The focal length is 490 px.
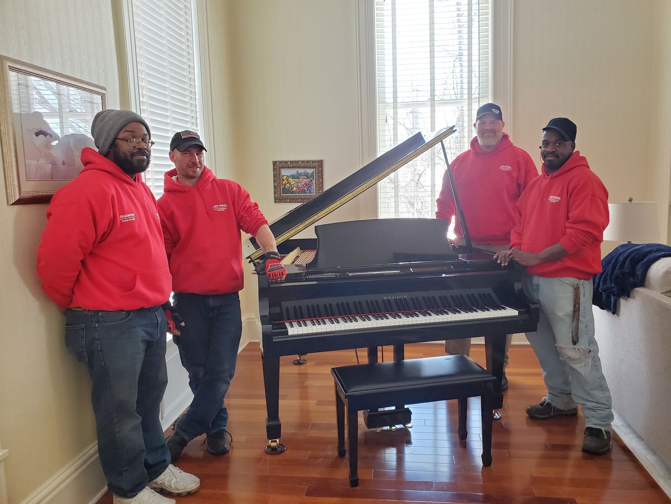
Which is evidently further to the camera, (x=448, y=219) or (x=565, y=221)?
(x=448, y=219)

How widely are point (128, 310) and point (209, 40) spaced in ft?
9.00

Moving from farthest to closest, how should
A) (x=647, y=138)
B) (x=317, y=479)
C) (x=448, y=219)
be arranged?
(x=647, y=138), (x=448, y=219), (x=317, y=479)

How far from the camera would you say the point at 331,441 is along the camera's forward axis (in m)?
2.71

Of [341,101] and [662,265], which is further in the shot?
[341,101]

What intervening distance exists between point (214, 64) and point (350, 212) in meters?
1.70

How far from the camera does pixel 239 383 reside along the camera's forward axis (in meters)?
3.60

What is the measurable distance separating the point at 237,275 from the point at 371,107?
2.39 meters

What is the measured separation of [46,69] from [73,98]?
17cm

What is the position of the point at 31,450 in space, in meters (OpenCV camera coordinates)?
(-1.19, 0.78, 1.92)

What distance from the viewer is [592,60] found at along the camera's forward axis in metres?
4.02

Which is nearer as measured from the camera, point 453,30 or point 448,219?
point 448,219

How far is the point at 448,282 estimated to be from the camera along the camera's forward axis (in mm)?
2488

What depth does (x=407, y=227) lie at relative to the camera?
2.71 m

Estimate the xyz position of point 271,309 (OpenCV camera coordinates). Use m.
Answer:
(-0.31, 0.28, 2.38)

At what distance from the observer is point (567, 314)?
2537mm

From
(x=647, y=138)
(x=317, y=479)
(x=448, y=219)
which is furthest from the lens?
(x=647, y=138)

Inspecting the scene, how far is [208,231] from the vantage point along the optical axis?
254cm

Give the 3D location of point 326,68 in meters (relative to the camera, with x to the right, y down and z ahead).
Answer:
(-0.08, -1.63, 4.34)

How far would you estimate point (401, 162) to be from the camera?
2.75 metres

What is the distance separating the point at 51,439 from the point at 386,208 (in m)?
3.17

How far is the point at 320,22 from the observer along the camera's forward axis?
4.30 meters

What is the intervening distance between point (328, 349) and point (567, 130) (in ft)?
5.35
